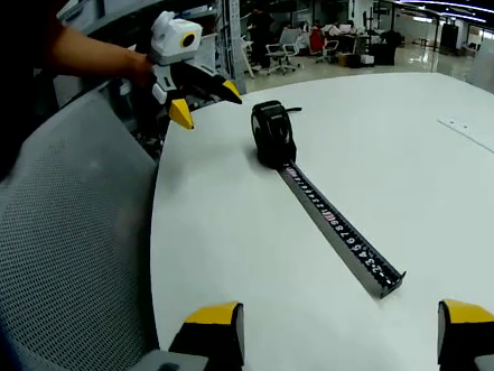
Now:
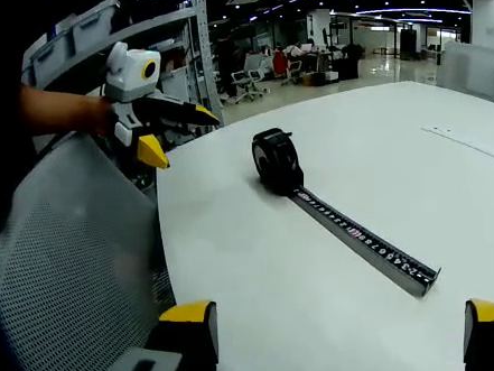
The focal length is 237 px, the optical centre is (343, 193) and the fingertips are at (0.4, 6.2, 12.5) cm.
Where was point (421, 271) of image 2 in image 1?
[385, 270]
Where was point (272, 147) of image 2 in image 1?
[266, 118]
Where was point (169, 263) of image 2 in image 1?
[154, 223]
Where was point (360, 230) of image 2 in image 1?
[335, 214]
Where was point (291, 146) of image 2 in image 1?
[286, 119]
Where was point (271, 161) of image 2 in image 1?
[264, 133]
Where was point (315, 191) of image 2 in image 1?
[303, 168]
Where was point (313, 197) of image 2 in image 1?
[299, 174]
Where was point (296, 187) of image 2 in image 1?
[286, 162]
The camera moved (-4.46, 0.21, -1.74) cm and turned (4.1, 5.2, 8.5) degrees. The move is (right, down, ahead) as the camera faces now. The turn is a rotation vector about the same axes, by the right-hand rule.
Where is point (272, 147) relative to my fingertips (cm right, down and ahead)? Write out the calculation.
In image 1: (266, 118)
Lens distortion: too large to triangulate
Depth ≈ 31.1 cm
Right of the camera ≈ -9.6 cm
Down from the camera ≈ -6.3 cm
Offset = (right, down, depth) - fingertips = (-9.6, -6.3, 31.1) - (0.4, 6.2, 12.5) = (-10.0, -12.5, 18.6) cm
Between the fingers? no
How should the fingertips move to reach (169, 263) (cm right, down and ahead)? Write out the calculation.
In image 1: (154, 223)
Lens distortion: too large to triangulate
Depth ≈ 23.3 cm
Right of the camera ≈ -22.1 cm
Down from the camera ≈ 9.0 cm
Offset = (right, down, depth) - fingertips = (-22.1, 9.0, 23.3) - (0.4, 6.2, 12.5) = (-22.5, 2.8, 10.8) cm
Between the fingers? no
